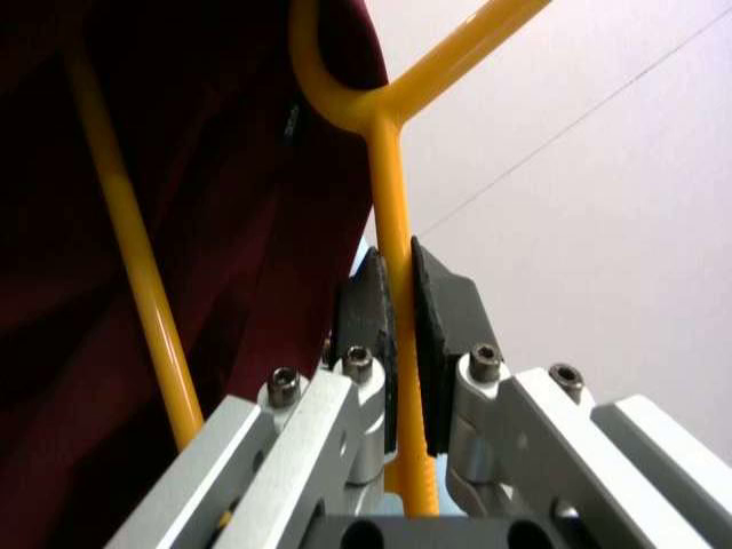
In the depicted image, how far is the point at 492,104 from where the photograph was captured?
0.62 meters

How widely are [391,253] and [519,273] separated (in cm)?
48.0

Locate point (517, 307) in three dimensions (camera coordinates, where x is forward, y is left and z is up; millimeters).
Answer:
(546, -228, -33)

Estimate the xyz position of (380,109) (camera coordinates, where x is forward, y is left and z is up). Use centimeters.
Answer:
(13.2, -0.7, 4.4)

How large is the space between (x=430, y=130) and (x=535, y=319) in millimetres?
282

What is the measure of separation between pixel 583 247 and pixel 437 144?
0.25 metres

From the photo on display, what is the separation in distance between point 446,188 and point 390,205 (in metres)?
0.50

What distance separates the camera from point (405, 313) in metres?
0.13

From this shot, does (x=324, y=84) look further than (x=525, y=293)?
No

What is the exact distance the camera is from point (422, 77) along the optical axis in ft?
0.43

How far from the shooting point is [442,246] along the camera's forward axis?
59.0 centimetres

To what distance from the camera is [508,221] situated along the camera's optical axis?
1.882 feet

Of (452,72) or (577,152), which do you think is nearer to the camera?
(452,72)

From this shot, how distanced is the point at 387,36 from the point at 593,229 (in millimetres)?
422

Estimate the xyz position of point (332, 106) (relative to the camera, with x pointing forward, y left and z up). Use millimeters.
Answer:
(139, 11, 47)

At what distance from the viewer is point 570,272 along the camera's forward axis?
543mm

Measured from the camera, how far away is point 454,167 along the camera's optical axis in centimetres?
60.8

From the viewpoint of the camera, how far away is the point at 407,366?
5.06 inches

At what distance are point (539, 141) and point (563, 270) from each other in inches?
6.34

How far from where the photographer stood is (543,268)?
54.9 cm
